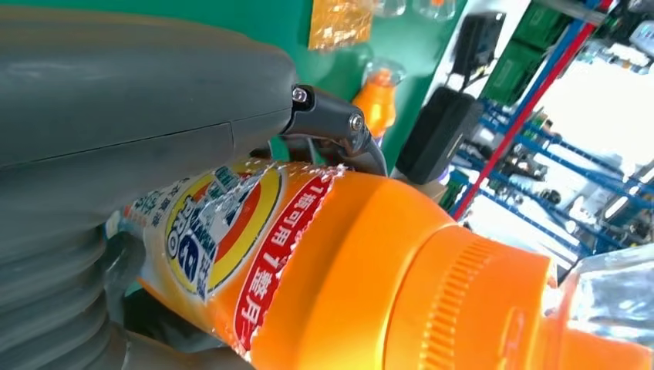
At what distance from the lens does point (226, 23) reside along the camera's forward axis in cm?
31.1

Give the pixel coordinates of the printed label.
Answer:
(224,232)

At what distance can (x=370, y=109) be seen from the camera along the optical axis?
1.708 ft
